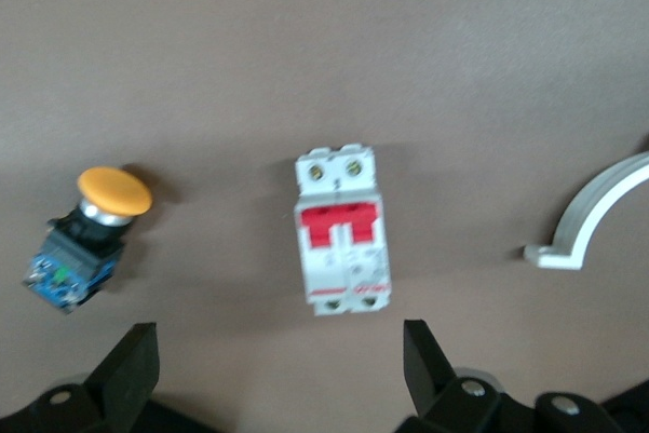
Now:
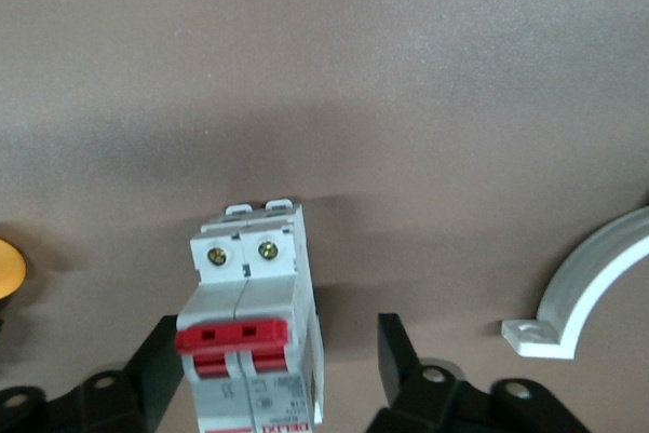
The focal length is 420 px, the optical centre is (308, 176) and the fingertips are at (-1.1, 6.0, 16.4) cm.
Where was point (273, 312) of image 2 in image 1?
[367, 199]
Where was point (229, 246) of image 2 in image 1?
[325, 165]
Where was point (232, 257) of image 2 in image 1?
[327, 173]
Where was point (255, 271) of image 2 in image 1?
[344, 184]
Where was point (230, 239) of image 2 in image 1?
[326, 160]
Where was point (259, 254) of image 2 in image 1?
[347, 171]
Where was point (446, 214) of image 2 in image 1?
[481, 159]
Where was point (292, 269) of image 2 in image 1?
[371, 182]
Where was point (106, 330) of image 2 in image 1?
[207, 252]
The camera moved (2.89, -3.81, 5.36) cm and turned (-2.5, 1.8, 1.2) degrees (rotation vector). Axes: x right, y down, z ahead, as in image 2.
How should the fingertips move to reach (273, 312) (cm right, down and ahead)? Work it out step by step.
In image 1: (367, 199)
Lens distortion: small
Corrected for the turn = (367, 199) rotated by (2.5, -1.8, -1.2) degrees = (354, 180)
Parallax in y = 180 - 312 = -132 px
Pixels from centre = 180 - 176 = 4 px
Depth = (focal length × move down - pixels from centre × move ahead) / parallax = (420 × (-3.81) - 4 × 5.36) / (-132) = (-1600.2 - 21.44) / (-132) = -1621.64 / (-132) = 12.3 cm
Right of the camera = (x - centre x) × depth / focal length = (273 - 308) × 12.3 / 420 = -1.0 cm
Down from the camera = (y - centre y) × depth / focal length = (312 - 176) × 12.3 / 420 = 4.0 cm
Offset = (right, down, depth) - fingertips = (-1.0, 4.0, 12.3) - (-1.1, 6.0, 16.4) = (0.1, -2.0, -4.1) cm
Would the fingertips close on that exact spot? no
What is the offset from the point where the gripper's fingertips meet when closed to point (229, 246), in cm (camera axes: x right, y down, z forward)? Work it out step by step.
In image 1: (325, 165)
Lens distortion: small
Corrected for the turn = (325, 165) rotated by (2.5, -1.8, -1.2) degrees = (311, 146)
Parallax in y = 146 - 246 = -100 px
Pixels from centre = 146 - 176 = -30 px
Depth = (focal length × move down - pixels from centre × move ahead) / parallax = (420 × (-3.81) - (-30) × 5.36) / (-100) = (-1600.2 - (-160.8)) / (-100) = -1439.4 / (-100) = 14.4 cm
Right of the camera = (x - centre x) × depth / focal length = (229 - 308) × 14.4 / 420 = -2.7 cm
Down from the camera = (y - centre y) × depth / focal length = (246 - 176) × 14.4 / 420 = 2.4 cm
Offset = (right, down, depth) - fingertips = (-2.7, 2.4, 14.4) - (-1.1, 6.0, 16.4) = (-1.6, -3.6, -2.0) cm
Would the fingertips close on that exact spot? no
